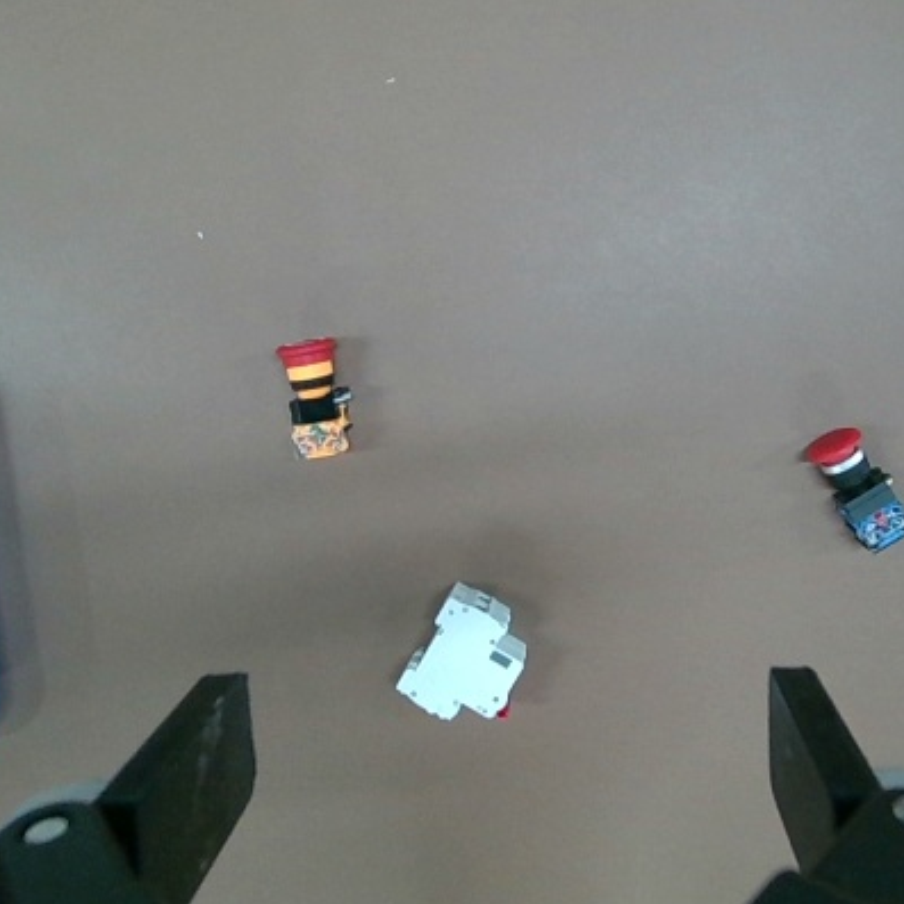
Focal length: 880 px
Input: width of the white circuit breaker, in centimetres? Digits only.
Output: 6.0
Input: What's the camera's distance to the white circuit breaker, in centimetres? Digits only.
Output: 58.1
